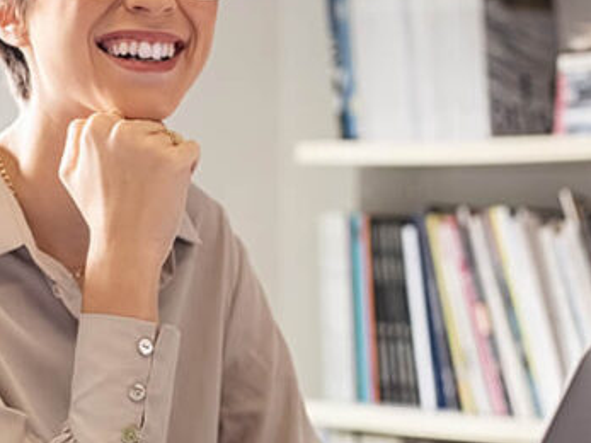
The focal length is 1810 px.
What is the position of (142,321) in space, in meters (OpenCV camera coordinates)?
(-0.12, 0.08, 1.39)

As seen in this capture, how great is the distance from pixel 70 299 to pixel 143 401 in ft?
0.65

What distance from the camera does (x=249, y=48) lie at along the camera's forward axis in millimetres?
3010

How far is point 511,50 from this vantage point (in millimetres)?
2813

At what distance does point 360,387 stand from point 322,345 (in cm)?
14

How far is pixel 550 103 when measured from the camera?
288cm

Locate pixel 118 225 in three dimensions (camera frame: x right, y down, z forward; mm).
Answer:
(-142, 3, 1441)

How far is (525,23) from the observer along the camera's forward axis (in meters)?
2.86

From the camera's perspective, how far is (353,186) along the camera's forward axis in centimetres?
299

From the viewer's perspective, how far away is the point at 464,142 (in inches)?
108

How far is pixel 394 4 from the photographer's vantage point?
9.32 ft

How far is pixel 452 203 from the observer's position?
9.87 ft

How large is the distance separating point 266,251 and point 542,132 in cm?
50

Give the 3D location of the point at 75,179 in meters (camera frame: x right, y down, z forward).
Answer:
(-0.18, -0.03, 1.49)

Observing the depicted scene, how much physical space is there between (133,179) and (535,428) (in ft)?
4.20

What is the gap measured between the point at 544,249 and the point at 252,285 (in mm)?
1055

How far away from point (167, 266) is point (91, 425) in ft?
1.08

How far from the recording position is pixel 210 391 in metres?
1.61
